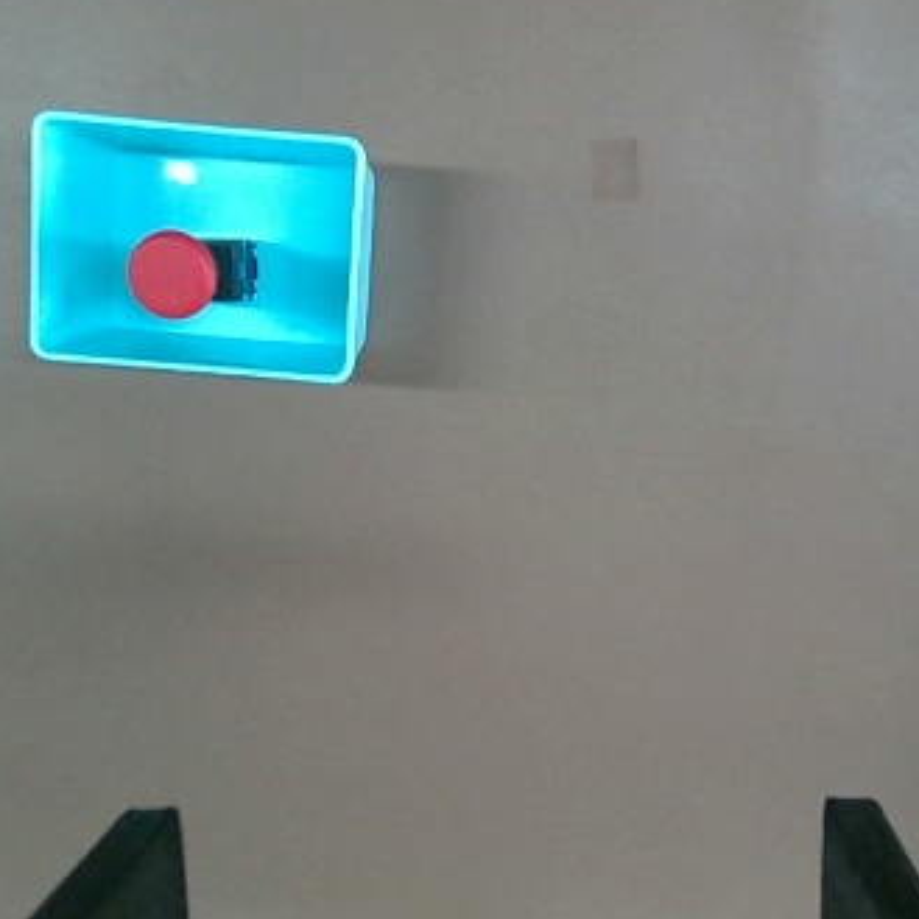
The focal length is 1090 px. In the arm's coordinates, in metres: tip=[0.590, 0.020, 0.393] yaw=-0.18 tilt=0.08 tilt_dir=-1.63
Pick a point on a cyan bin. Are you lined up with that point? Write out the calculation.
Cyan bin: at (196, 138)
Where the gripper would land: (551, 411)
Gap right in the picture ~ -0.158 m
Gap up in the picture ~ 0.137 m
Picture right, in the arm's axes = (cos(yaw), sin(yaw)) = (cos(-0.18), sin(-0.18)) = (0.984, -0.179)
Picture up, in the arm's axes = (-sin(yaw), cos(yaw)) = (0.179, 0.984)
Move = gap right * picture right + gap up * picture up = -0.158 * (0.984, -0.179) + 0.137 * (0.179, 0.984) = (-0.131, 0.163) m
Target = tip + move = (0.590, 0.020) + (-0.131, 0.163) = (0.459, 0.183) m
Distance to move = sqrt((-0.131)**2 + 0.163**2) = 0.209 m
Lined up (within 0.02 m)? 0.209 >= 0.02, so no
